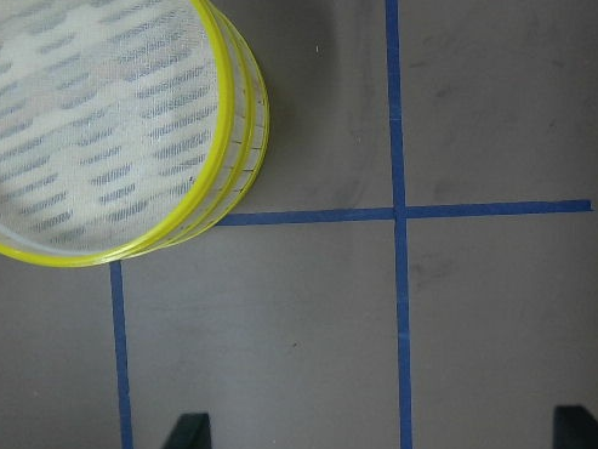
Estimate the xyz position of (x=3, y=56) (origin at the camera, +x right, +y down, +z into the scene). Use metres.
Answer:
(-0.204, -0.116, 0.398)

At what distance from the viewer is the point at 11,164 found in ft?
1.334

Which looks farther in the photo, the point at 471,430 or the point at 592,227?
the point at 471,430

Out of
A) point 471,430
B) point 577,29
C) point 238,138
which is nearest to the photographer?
point 238,138

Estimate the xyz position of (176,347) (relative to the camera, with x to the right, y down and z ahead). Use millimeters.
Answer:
(-105, 106, 496)

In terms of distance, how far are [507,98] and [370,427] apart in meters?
0.297

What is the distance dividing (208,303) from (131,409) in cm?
11.8

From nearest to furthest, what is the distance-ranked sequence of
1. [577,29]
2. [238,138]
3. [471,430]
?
[238,138], [577,29], [471,430]

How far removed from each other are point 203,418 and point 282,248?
12.99 inches

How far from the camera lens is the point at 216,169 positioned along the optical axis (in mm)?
349

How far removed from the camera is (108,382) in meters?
0.507

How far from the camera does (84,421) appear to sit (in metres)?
0.514

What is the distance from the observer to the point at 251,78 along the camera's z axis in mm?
411

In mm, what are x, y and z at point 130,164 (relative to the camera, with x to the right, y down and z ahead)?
(-116, -42, 396)

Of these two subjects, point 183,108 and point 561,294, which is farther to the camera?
point 561,294

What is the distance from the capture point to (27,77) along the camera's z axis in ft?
1.308

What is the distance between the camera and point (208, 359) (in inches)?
19.40

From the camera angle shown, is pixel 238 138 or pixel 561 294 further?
pixel 561 294

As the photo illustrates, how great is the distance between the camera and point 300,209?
46.8 centimetres

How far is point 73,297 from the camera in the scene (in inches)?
19.81

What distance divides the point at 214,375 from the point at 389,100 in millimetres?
277

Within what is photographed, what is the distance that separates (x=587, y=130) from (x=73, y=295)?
45.2 centimetres

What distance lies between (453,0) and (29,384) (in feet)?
1.602
